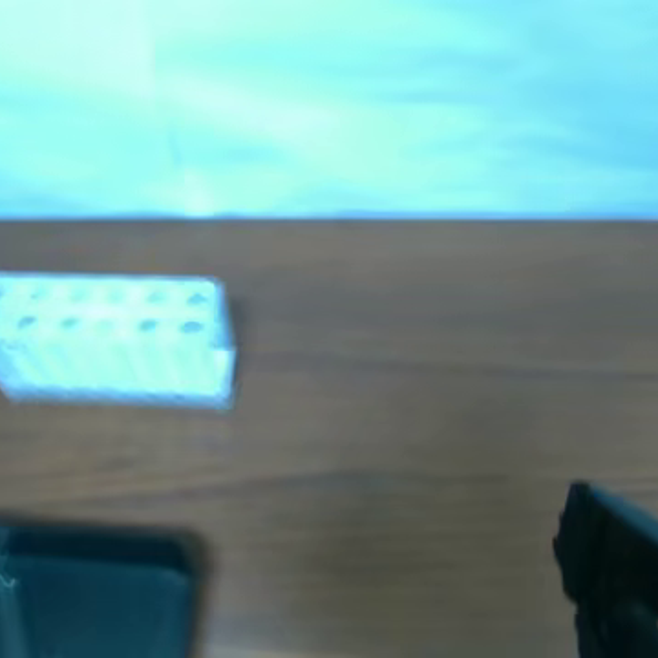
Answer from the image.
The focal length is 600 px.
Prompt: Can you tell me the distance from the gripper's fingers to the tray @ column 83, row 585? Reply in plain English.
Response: The tray @ column 83, row 585 lies roughly 341 mm from the fingertips.

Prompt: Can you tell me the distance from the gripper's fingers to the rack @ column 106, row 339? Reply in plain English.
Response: The rack @ column 106, row 339 lies roughly 342 mm from the fingertips.

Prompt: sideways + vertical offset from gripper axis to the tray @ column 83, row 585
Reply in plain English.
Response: Aligning the claw with the tray @ column 83, row 585 in the gripper's frame takes 125 mm to the left and 255 mm down.

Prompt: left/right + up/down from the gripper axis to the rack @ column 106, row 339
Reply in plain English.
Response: The alignment correction needed for the rack @ column 106, row 339 in gripper coordinates is 120 mm to the left and 128 mm down.

